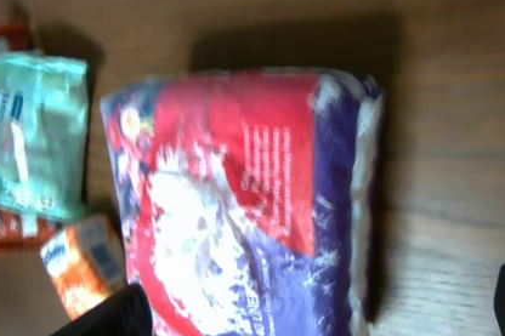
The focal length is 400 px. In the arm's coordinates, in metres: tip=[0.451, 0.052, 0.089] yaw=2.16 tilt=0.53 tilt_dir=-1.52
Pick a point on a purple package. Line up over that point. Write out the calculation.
Purple package: at (243, 147)
Going straight down, the gripper lands at: (406, 210)
Gap right in the picture ≈ -0.047 m
Gap up in the picture ≈ 0.032 m
Picture right, in the arm's axes = (cos(yaw), sin(yaw)) = (cos(2.16), sin(2.16)) = (-0.556, 0.831)
Picture up, in the arm's axes = (-sin(yaw), cos(yaw)) = (-0.831, -0.556)
Move = gap right · picture right + gap up · picture up = -0.047 · (-0.556, 0.831) + 0.032 · (-0.831, -0.556) = (0.000, -0.057) m
New position = tip + move = (0.451, 0.052) + (0.000, -0.057) = (0.451, -0.005) m
Distance to move = √(0.000² + (-0.057)²) = 0.057 m
Lined up before moving (within 0.02 m)? 0.057 ≥ 0.02, so no
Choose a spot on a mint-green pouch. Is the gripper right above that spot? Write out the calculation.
Mint-green pouch: at (29, 85)
Going straight down, the gripper lands at: (406, 210)
Gap right in the picture ≈ -0.225 m
Gap up in the picture ≈ 0.058 m
Picture right, in the arm's axes = (cos(yaw), sin(yaw)) = (cos(2.16), sin(2.16)) = (-0.556, 0.831)
Picture up, in the arm's axes = (-sin(yaw), cos(yaw)) = (-0.831, -0.556)
Move = gap right · picture right + gap up · picture up = -0.225 · (-0.556, 0.831) + 0.058 · (-0.831, -0.556) = (0.077, -0.219) m
New position = tip + move = (0.451, 0.052) + (0.077, -0.219) = (0.528, -0.167) m
Distance to move = √(0.077² + (-0.219)²) = 0.232 m
Lined up (within 0.02 m)? 0.232 ≥ 0.02, so no
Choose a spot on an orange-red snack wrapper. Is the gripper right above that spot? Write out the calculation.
Orange-red snack wrapper: at (80, 255)
Going straight down, the gripper lands at: (406, 210)
Gap right in the picture ≈ -0.206 m
Gap up in the picture ≈ -0.052 m
Picture right, in the arm's axes = (cos(yaw), sin(yaw)) = (cos(2.16), sin(2.16)) = (-0.556, 0.831)
Picture up, in the arm's axes = (-sin(yaw), cos(yaw)) = (-0.831, -0.556)
Move = gap right · picture right + gap up · picture up = -0.206 · (-0.556, 0.831) + (-0.052) · (-0.831, -0.556) = (0.158, -0.142) m
New position = tip + move = (0.451, 0.052) + (0.158, -0.142) = (0.609, -0.090) m
Distance to move = √(0.158² + (-0.142)²) = 0.212 m
Lined up (within 0.02 m)? 0.212 ≥ 0.02, so no
